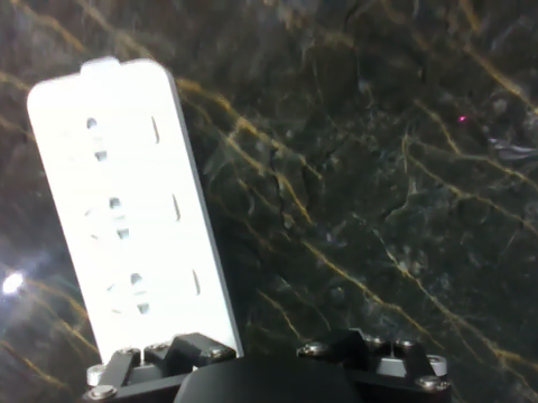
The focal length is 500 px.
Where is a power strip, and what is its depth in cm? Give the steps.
Pixel: (104, 111)
Edge pixels: (64, 233), (203, 198)
Size in pixels = sqrt((203 - 64)**2 + (233 - 198)**2) = 143 px
Real size ~ 7.6 cm
Distance from the camera = focal length * real size / size in pixels = 500 * 7.6 / 143 = 26.6 cm
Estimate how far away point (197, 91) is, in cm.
29.2
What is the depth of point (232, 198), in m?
0.301
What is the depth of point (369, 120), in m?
0.299
